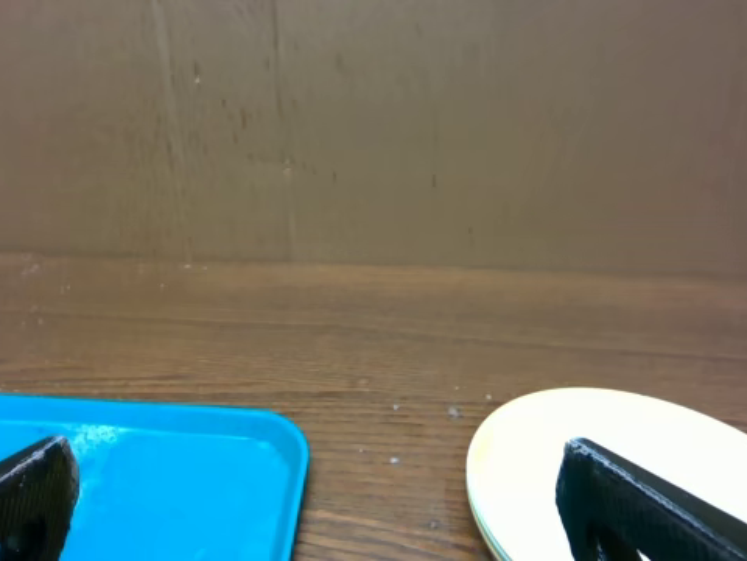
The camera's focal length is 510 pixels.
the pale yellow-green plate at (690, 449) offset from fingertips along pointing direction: 17.0 centimeters
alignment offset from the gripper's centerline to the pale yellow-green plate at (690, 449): right by 23.3 centimeters, down by 15.5 centimeters
